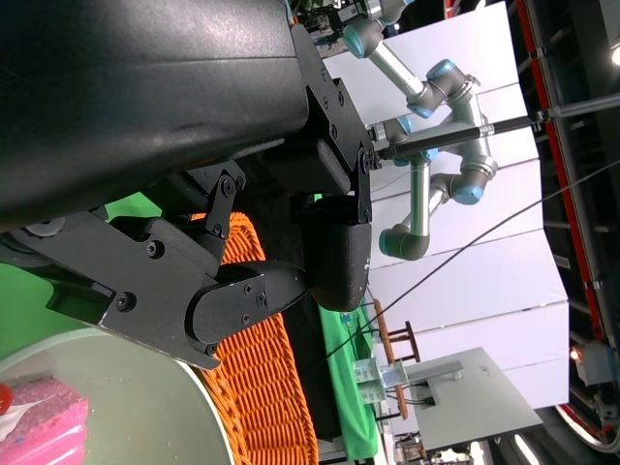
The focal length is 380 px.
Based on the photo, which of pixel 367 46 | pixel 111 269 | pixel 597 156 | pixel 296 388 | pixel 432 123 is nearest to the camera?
pixel 111 269

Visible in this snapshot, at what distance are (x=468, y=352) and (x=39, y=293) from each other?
1.605m

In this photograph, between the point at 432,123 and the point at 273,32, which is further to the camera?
the point at 432,123

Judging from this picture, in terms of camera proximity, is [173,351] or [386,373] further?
[386,373]

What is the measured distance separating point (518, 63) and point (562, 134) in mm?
889

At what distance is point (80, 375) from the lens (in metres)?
0.183

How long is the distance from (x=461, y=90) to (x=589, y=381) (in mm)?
3546

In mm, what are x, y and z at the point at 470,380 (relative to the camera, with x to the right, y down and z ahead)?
(556, 530, 1366)

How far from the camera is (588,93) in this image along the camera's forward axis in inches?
128.98

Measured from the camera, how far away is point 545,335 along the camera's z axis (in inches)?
75.02

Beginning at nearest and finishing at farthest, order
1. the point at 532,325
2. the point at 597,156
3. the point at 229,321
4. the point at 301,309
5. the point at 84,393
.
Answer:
the point at 229,321
the point at 84,393
the point at 301,309
the point at 532,325
the point at 597,156

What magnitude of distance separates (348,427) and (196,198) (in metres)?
0.860

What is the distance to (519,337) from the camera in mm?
1921

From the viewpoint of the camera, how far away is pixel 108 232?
0.280 ft

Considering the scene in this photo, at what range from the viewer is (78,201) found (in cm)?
6.9

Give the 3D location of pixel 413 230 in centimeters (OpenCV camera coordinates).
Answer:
(36.5, -1.4, 143.8)

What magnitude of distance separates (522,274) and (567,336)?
0.389 m

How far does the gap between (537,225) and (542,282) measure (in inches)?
11.27

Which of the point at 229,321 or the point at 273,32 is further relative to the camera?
the point at 229,321

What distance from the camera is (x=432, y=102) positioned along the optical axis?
151.6cm

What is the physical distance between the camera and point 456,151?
1.600 meters

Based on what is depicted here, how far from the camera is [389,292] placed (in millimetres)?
2026

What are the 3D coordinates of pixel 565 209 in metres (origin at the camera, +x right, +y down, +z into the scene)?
(2.625, -0.252, 3.972)
